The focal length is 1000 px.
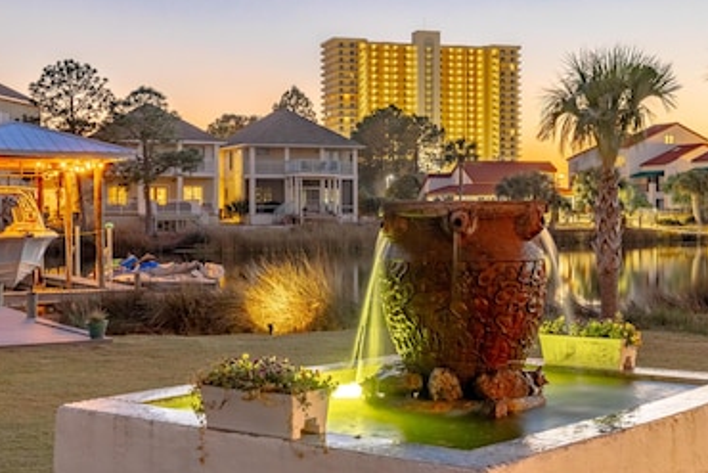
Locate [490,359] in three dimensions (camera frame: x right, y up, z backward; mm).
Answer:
(959, -858, -6987)

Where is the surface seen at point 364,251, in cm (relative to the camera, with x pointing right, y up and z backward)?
(43, -61, -4018)

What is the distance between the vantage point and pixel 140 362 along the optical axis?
1392 centimetres

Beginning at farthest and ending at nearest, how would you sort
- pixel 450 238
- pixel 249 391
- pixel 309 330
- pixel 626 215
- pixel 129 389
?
1. pixel 626 215
2. pixel 309 330
3. pixel 129 389
4. pixel 450 238
5. pixel 249 391

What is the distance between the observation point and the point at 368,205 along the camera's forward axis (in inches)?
2730

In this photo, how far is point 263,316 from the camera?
1988cm

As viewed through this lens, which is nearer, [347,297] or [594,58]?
[594,58]

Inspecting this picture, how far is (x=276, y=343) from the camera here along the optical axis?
1631 centimetres

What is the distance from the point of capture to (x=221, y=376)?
18.9 ft

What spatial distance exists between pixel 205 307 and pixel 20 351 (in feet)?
18.3

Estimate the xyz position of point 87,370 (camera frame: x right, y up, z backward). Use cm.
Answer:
(-346, -174, -1331)

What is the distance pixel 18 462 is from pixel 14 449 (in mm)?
563

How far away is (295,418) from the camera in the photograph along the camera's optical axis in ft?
17.8

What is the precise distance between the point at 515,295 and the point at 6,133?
20375 mm

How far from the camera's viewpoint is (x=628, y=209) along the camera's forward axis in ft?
239

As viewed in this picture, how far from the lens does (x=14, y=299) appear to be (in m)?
22.7

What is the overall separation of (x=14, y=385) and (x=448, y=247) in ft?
23.6

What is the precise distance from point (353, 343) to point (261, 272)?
6.80 meters

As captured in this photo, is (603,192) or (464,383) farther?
(603,192)

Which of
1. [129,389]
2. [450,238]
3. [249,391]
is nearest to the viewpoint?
[249,391]

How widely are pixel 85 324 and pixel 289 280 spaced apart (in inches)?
164

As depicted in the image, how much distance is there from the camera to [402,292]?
7.07 meters

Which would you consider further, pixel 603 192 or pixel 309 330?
pixel 309 330
